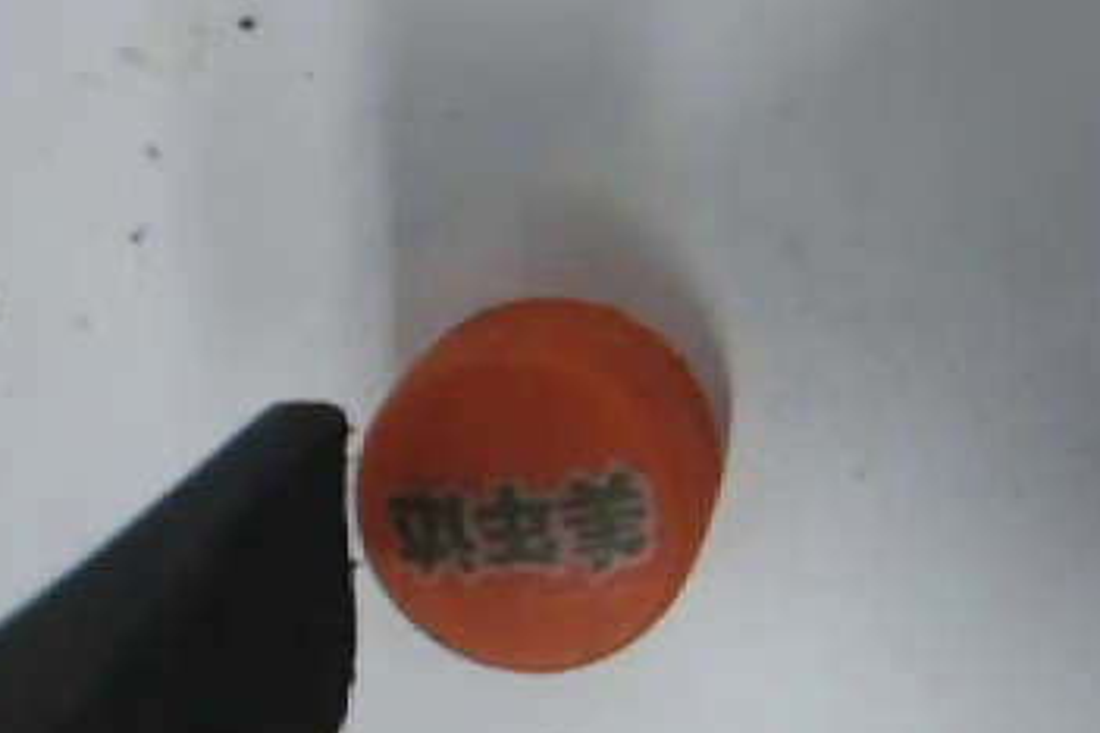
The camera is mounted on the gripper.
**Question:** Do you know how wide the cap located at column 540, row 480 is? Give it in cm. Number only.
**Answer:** 2.8

